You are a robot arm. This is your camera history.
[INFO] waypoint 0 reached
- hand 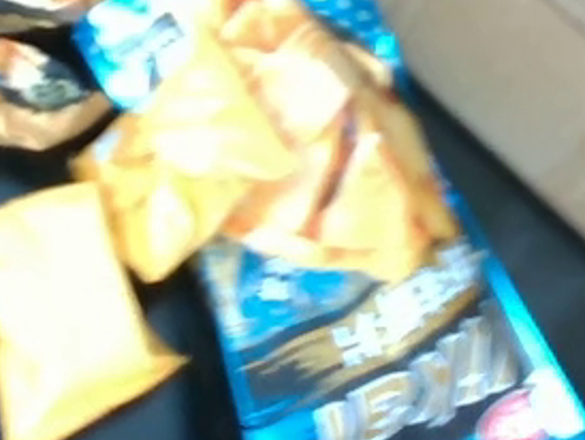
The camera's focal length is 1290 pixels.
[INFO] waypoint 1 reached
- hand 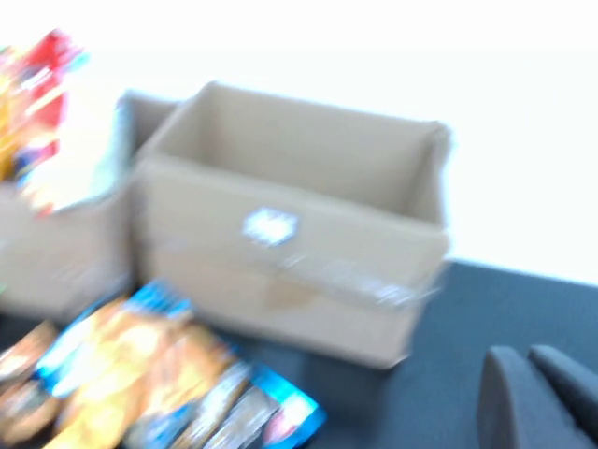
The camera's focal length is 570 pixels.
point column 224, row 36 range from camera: 619 mm
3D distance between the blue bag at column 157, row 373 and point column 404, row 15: 420 mm
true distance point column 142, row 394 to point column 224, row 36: 380 mm
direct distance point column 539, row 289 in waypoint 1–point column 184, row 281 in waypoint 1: 439 mm
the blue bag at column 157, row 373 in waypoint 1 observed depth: 508 mm
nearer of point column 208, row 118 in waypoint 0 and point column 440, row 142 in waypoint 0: point column 208, row 118 in waypoint 0
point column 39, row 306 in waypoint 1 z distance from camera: 599 mm
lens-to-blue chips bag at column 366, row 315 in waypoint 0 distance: 475 mm
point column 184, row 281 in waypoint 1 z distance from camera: 596 mm
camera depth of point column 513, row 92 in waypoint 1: 605 mm
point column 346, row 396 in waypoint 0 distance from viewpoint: 456 mm
